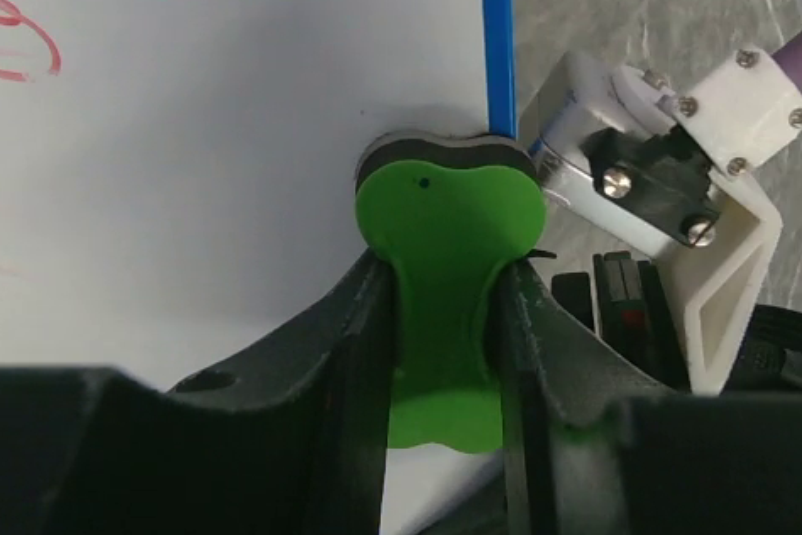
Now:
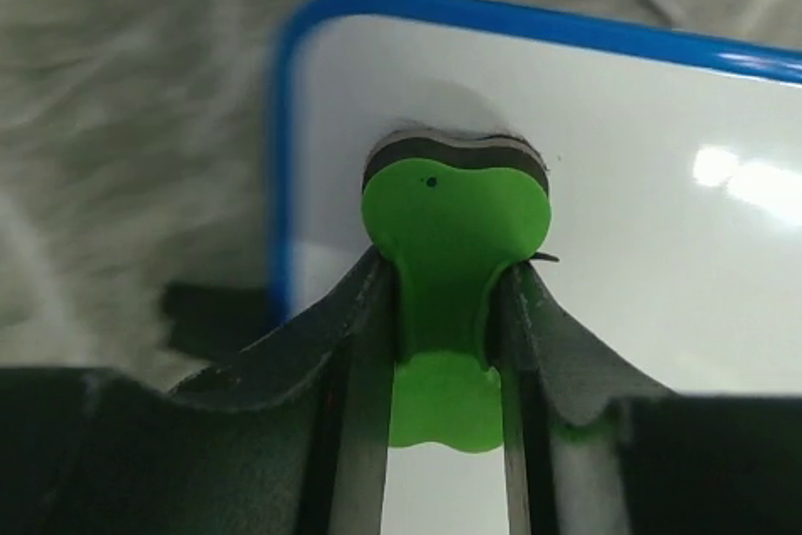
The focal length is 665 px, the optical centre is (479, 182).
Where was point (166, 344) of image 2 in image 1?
out of view
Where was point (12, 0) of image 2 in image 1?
out of view
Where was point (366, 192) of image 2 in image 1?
moved
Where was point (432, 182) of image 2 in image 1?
moved
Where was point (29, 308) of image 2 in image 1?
out of view
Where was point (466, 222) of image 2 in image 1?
moved
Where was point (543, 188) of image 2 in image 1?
moved
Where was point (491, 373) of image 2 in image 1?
moved
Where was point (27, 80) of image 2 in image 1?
out of view
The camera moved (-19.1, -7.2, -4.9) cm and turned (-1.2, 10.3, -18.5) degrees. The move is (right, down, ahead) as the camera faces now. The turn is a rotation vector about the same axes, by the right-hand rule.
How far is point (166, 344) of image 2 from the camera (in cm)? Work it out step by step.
In image 1: out of view, so can't triangulate
Estimated depth ≈ 17.8 cm
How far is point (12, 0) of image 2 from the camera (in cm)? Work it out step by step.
In image 1: out of view, so can't triangulate
Estimated depth ≈ 13.0 cm
